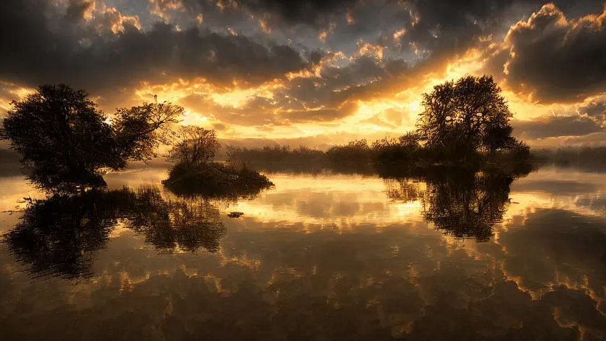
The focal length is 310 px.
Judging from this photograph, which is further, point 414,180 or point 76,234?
point 414,180

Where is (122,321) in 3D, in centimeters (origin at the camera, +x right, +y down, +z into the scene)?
(-369, 310, 648)

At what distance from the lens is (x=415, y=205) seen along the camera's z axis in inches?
786

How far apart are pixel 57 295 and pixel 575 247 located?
52.7 ft

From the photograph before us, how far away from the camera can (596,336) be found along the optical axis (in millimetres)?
5818

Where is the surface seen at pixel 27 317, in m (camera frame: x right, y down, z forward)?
(-5.85, 3.13, 6.72)

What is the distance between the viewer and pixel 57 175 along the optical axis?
30.1m

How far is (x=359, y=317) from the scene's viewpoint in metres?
6.54

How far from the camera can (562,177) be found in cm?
4250

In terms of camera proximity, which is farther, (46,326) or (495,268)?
(495,268)

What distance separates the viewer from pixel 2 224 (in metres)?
15.9

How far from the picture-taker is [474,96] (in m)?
60.5

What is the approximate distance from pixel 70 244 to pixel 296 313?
33.7 feet

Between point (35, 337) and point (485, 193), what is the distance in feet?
89.0

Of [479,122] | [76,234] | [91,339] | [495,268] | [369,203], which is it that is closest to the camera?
[91,339]

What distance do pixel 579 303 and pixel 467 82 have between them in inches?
2465

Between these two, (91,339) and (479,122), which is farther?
(479,122)

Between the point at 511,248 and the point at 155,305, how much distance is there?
36.6ft

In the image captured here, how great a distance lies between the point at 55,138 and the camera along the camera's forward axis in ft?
99.6

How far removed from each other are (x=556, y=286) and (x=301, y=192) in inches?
833

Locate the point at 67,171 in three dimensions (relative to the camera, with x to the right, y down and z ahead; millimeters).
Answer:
(-22914, 100, 30590)

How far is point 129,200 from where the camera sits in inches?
962

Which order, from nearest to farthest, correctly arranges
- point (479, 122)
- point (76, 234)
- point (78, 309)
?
point (78, 309), point (76, 234), point (479, 122)
